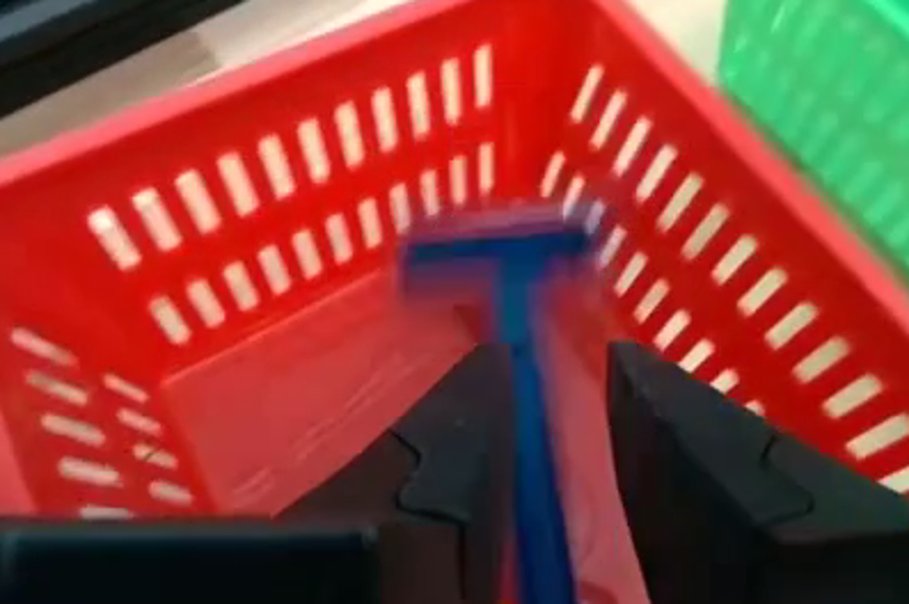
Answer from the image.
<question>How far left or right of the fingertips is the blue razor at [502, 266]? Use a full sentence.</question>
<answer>The side offset from the fingertips to the blue razor at [502, 266] works out to 0.9 cm left.</answer>
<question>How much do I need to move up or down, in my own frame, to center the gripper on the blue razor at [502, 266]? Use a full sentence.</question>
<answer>The up/down offset of the blue razor at [502, 266] from the tool axis, in the gripper frame, is 0.2 cm up.</answer>
